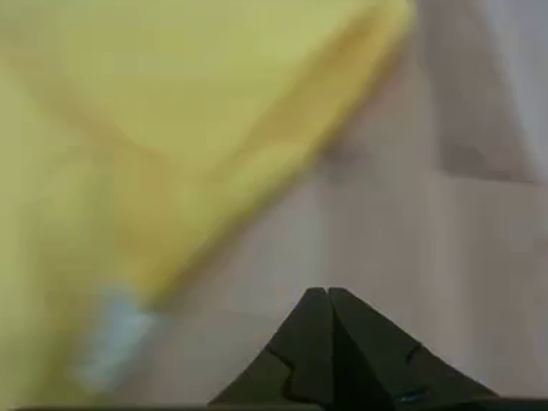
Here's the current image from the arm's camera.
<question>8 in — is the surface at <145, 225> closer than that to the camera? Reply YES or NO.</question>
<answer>YES</answer>
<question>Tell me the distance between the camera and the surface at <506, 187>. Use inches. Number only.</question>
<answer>6.8</answer>
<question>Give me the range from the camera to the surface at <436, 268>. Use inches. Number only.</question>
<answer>6.0</answer>
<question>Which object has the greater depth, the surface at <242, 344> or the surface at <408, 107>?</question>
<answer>surface at <408, 107></answer>
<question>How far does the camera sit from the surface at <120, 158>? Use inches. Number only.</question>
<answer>6.4</answer>
